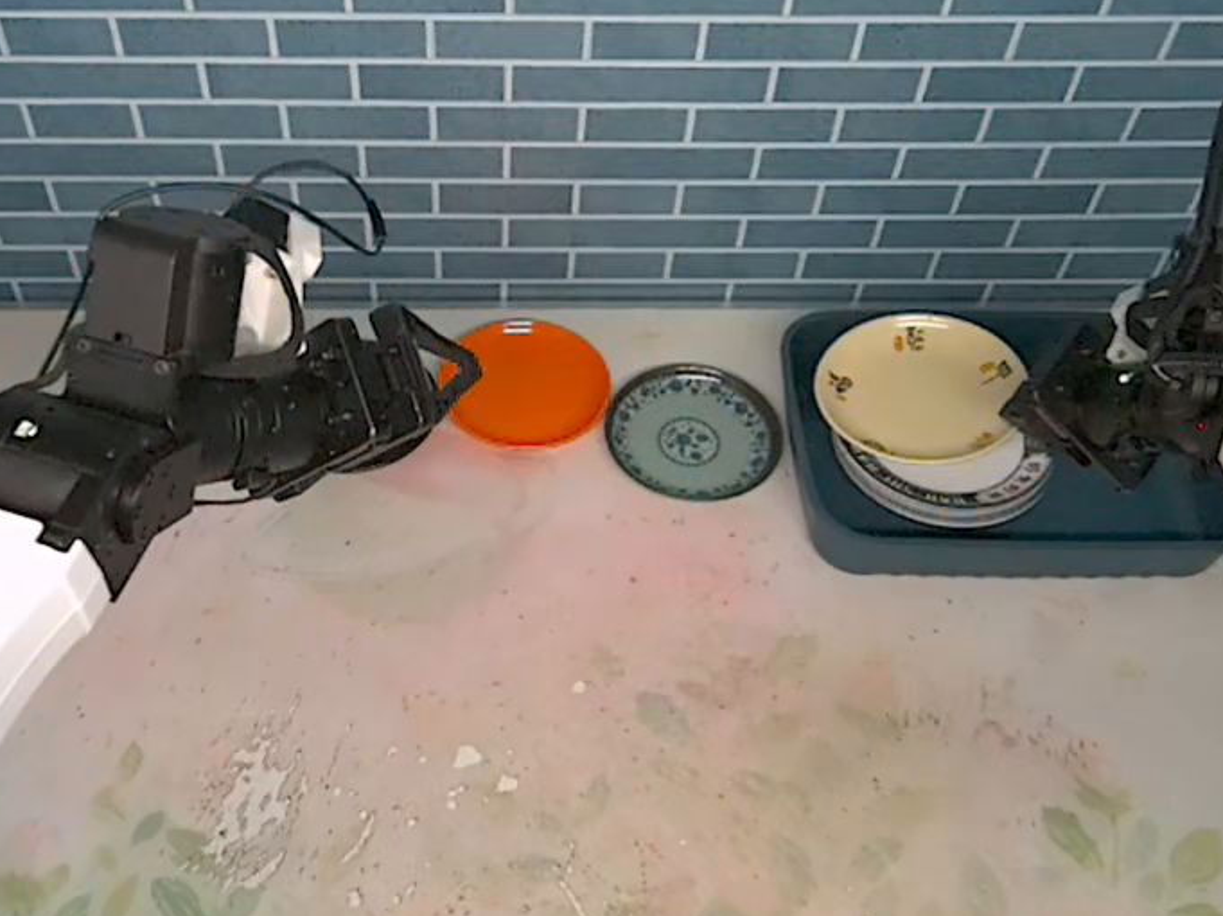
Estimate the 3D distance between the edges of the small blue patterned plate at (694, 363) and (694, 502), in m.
0.136
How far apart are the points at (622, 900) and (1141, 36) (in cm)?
78.9
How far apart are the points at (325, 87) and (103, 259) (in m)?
0.582
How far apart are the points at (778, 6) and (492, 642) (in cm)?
54.7
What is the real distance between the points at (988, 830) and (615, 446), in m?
0.417
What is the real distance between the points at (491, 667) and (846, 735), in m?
0.267
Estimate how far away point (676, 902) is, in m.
0.888
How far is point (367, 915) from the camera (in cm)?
88.2
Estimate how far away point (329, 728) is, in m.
0.971
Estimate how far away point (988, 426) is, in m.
0.959
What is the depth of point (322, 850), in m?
0.909
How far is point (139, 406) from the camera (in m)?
0.562
